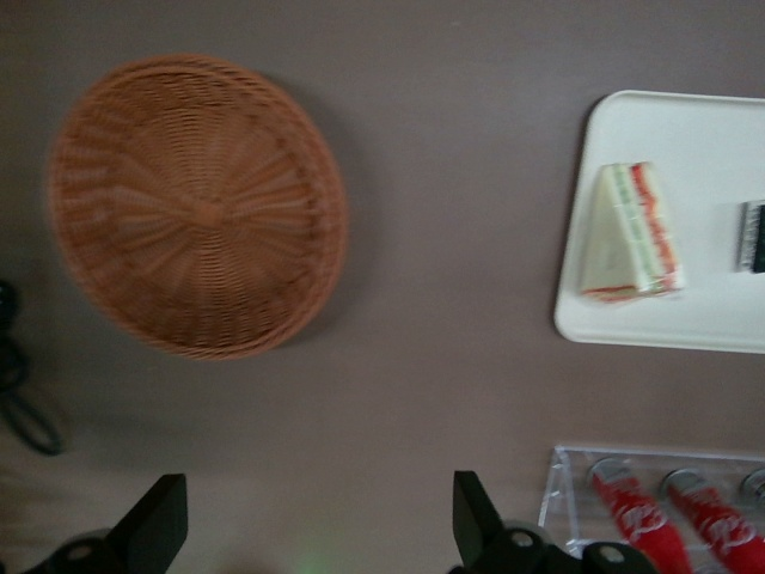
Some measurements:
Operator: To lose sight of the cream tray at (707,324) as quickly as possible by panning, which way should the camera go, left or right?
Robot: left
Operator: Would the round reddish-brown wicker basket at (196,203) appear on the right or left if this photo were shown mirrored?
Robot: right
